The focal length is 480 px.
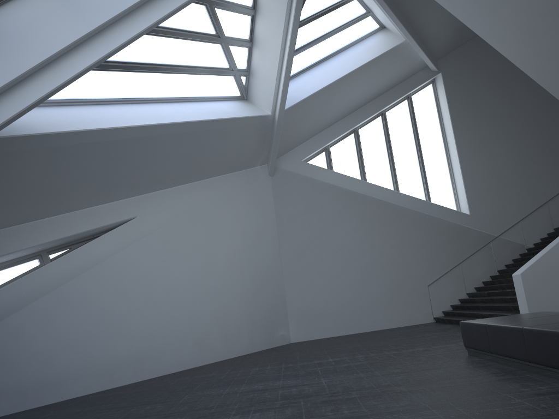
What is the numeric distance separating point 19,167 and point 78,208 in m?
1.93

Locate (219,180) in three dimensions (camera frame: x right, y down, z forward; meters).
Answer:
(-1.76, -0.84, 14.26)

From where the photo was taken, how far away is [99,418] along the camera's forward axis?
665cm

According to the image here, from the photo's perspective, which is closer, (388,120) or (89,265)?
(89,265)

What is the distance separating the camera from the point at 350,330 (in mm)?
16135

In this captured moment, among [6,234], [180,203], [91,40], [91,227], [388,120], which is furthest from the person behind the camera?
[388,120]

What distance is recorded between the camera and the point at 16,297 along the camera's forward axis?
856cm

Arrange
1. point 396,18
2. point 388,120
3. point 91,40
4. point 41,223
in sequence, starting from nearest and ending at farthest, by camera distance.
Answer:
1. point 91,40
2. point 41,223
3. point 396,18
4. point 388,120

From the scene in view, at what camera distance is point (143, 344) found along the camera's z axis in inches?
418

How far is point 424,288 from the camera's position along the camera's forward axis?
56.3 feet

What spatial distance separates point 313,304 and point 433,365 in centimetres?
850

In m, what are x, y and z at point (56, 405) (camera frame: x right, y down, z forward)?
(-3.87, 3.40, 8.41)

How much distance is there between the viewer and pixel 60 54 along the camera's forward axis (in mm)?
7804

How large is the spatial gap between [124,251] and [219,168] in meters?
4.33

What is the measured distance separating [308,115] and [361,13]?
12.7ft

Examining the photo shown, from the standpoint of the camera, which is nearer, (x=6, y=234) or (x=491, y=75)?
(x=6, y=234)

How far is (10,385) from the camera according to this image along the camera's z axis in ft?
26.6

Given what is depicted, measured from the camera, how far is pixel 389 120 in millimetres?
19060

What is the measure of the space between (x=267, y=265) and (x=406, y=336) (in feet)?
15.6

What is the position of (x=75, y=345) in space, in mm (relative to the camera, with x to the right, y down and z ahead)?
(-3908, 2593, 9254)

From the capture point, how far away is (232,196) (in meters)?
14.5

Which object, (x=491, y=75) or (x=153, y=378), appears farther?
(x=491, y=75)

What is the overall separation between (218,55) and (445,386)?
10145 millimetres
